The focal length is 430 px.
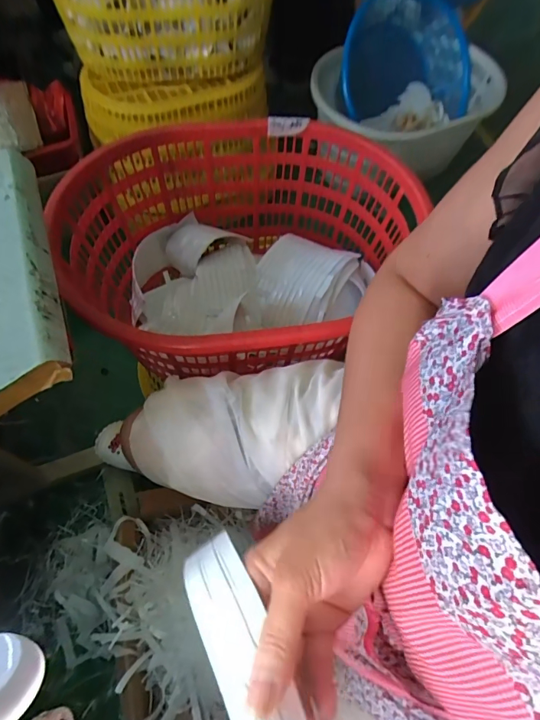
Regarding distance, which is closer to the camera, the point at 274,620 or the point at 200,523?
the point at 274,620

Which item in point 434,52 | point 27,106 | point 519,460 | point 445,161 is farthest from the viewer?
point 434,52

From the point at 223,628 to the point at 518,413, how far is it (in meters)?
0.199

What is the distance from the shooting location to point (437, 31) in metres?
1.738

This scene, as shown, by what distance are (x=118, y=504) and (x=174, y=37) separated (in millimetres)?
1136

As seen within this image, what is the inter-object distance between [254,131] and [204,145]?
105 mm

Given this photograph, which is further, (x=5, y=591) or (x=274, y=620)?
(x=5, y=591)

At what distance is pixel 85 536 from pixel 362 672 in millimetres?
765

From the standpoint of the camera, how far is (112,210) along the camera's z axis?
2.737 ft

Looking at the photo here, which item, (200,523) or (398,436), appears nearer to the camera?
(398,436)

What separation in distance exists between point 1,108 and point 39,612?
53.52 inches

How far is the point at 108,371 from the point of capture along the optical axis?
1193 mm

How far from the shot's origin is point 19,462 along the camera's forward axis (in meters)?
0.920

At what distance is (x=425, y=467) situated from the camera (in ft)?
0.689

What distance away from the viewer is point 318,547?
0.249 metres

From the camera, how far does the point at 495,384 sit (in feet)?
0.661

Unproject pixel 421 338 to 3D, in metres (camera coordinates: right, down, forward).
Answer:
(0.094, -0.013, 0.265)

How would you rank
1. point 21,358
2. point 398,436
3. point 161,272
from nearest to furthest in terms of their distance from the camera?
point 398,436, point 21,358, point 161,272

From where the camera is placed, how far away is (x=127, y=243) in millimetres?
891

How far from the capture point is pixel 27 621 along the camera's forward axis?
943mm

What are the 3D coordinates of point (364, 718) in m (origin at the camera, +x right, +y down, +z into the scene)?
(0.092, 0.351, 0.419)

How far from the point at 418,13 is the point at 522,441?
2095mm

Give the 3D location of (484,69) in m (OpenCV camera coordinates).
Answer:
(0.820, -1.112, 1.634)
